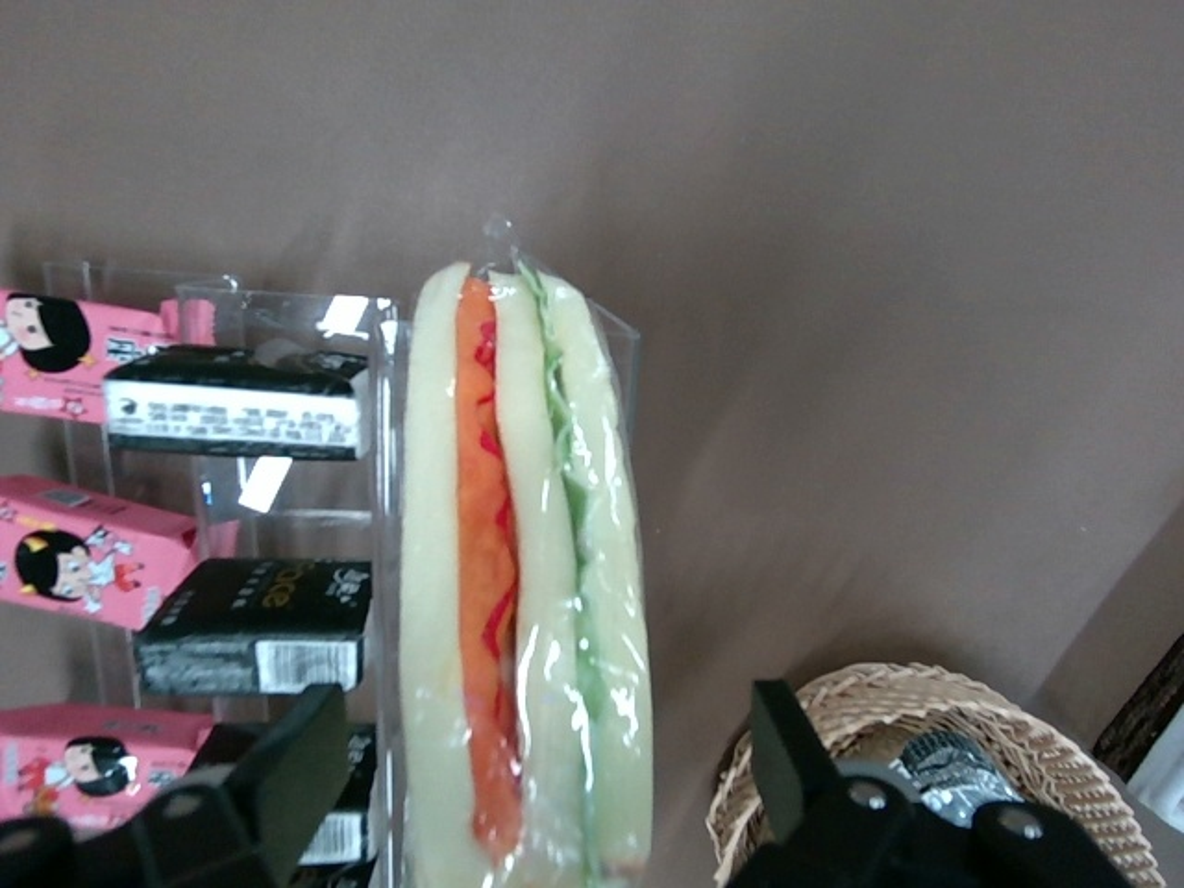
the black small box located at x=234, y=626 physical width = 69 mm
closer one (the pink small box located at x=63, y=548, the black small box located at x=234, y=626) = The black small box
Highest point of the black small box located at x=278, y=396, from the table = 144 mm
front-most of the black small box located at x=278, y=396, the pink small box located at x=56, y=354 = The black small box
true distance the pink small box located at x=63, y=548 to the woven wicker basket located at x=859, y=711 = 376 mm
